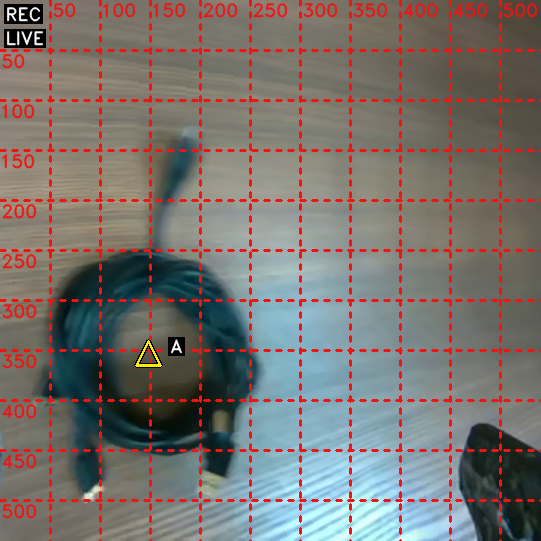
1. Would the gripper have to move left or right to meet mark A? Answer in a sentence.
For mark A, it's left.
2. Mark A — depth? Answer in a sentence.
Its depth is about 11.7 inches.
